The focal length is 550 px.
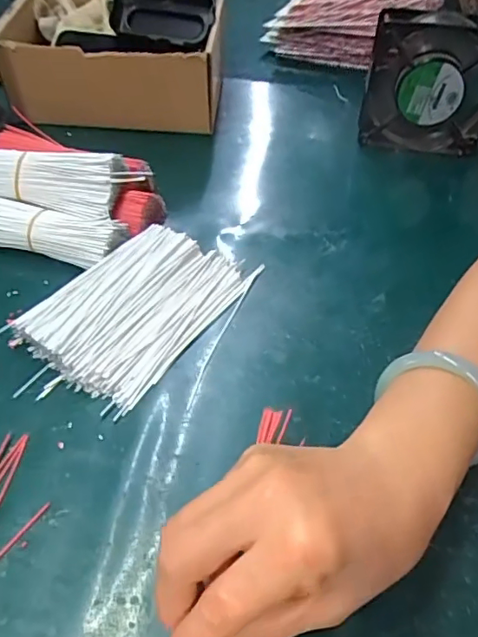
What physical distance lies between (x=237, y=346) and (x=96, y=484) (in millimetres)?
132

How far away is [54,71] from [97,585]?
1.594 ft

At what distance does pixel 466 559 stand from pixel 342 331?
0.168 metres

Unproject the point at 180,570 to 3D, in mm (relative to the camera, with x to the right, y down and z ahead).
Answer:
(-23, 99, 210)

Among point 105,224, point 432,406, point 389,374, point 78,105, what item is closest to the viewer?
point 432,406

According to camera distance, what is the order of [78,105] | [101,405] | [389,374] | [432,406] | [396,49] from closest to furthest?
1. [432,406]
2. [389,374]
3. [101,405]
4. [396,49]
5. [78,105]

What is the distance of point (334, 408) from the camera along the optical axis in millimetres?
343

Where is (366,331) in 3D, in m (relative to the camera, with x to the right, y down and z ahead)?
(0.091, 0.009, 0.390)

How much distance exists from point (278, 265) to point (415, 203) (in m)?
0.238

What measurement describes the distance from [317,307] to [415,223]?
0.269 m

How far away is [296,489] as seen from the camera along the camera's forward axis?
0.210 m

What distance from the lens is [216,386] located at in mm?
352

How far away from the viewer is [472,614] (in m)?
0.254

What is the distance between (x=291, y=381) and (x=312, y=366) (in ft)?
0.065

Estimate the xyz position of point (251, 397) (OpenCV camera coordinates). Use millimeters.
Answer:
(8, 51, 349)

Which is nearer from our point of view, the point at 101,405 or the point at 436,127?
the point at 101,405

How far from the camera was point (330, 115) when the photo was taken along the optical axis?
0.630 meters

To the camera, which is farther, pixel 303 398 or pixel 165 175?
pixel 165 175

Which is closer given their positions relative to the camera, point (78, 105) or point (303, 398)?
point (303, 398)

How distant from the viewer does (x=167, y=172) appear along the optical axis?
60.1 centimetres

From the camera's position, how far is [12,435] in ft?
1.061

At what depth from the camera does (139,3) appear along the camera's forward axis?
0.600 m

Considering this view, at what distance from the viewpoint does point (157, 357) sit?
36.5cm
